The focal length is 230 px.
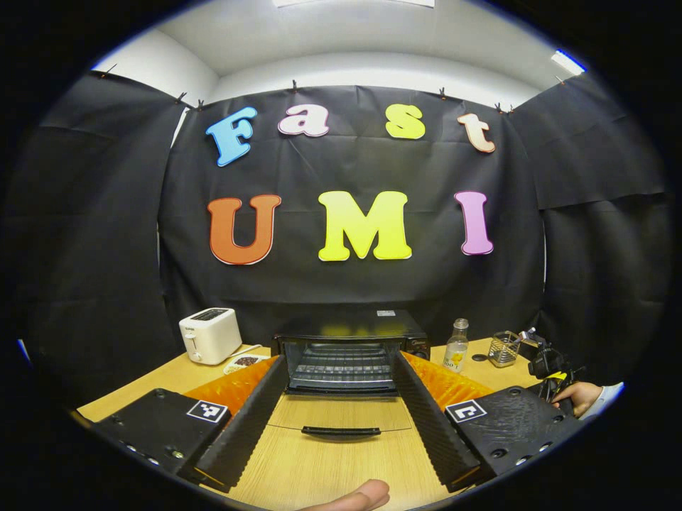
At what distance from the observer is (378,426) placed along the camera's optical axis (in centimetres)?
31.5

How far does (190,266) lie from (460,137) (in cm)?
131.3

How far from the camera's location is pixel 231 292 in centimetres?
78.3

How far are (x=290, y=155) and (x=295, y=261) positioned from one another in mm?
473

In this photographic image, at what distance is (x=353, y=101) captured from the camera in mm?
800

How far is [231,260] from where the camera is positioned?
2.571 ft

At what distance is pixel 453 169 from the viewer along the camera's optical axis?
31.20 inches

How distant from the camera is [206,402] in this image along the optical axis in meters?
0.06

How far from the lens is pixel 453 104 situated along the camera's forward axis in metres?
0.81

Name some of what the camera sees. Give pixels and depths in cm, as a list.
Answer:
- oven door [340, 419]: 34.5 cm

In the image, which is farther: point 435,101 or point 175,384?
point 435,101

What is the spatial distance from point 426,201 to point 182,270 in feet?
3.33

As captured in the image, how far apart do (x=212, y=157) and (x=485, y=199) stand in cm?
115.7

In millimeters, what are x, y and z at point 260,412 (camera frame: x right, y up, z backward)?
(-40, -86, -80)

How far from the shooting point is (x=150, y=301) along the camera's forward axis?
642 millimetres

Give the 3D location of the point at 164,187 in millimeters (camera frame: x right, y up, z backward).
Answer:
(-771, 343, -728)

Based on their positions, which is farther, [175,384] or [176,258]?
[176,258]

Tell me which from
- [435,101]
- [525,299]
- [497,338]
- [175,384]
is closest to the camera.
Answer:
[175,384]
